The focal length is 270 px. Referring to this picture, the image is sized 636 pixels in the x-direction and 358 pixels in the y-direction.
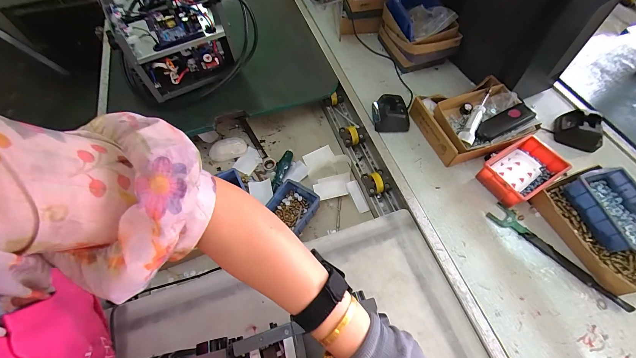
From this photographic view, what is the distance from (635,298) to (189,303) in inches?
29.72

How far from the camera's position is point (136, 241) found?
0.177m

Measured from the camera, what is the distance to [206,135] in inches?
28.77

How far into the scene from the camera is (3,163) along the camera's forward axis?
14.9cm

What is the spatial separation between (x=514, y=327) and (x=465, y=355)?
9.3 cm

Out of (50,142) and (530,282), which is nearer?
(50,142)

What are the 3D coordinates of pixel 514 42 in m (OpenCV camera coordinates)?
(0.423, -0.295, 0.587)

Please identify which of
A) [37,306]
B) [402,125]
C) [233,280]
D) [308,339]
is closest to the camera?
[37,306]

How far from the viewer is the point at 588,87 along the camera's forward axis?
70.1cm

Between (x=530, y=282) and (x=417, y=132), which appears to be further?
(x=417, y=132)

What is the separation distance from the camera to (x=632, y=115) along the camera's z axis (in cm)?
65.1

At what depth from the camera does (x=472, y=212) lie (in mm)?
544

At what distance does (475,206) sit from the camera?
550mm

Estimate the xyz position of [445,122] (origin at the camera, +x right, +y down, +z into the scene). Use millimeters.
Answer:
(285, -126, 610)

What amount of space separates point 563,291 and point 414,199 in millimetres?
285

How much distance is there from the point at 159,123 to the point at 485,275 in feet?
1.784

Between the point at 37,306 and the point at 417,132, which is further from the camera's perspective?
the point at 417,132

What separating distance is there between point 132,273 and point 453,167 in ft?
1.974

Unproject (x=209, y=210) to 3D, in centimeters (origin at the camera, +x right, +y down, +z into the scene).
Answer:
(-9.3, 2.7, 23.2)

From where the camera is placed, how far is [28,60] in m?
1.318

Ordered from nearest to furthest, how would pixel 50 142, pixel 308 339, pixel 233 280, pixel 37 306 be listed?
pixel 50 142, pixel 37 306, pixel 308 339, pixel 233 280

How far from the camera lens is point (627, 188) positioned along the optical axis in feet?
1.643

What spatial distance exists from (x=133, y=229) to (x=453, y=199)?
0.551 metres
